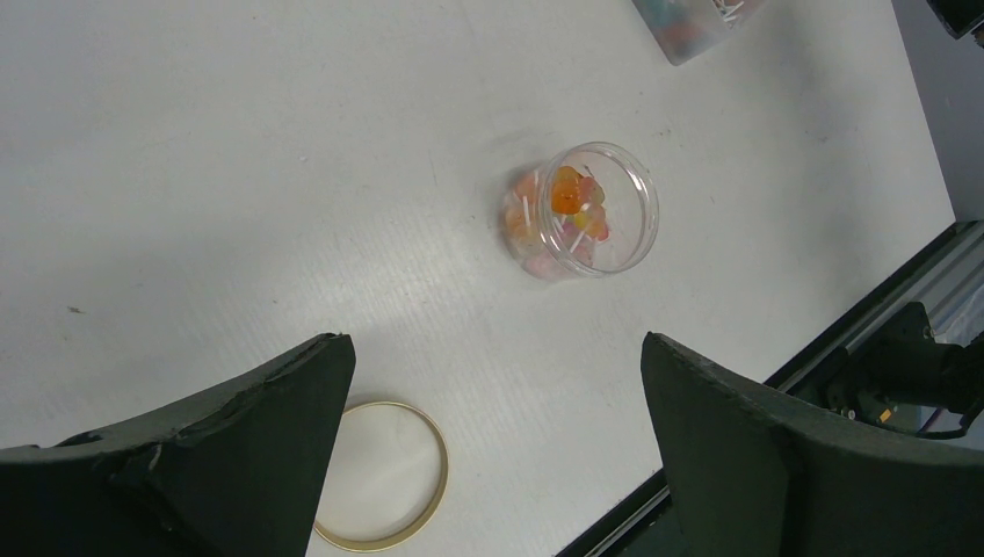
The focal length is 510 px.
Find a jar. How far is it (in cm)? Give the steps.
Pixel: (583, 205)
Edge pixels: (507, 239), (655, 190)
Size in pixels = sqrt((655 - 507)^2 + (239 - 190)^2) = 156 px
Physical size: about 10.0 cm
Depth = focal length * physical size / size in pixels = 510 * 10.0 / 156 = 32.7 cm
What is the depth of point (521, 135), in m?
0.345
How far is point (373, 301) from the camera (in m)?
0.297
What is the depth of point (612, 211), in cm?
32.9
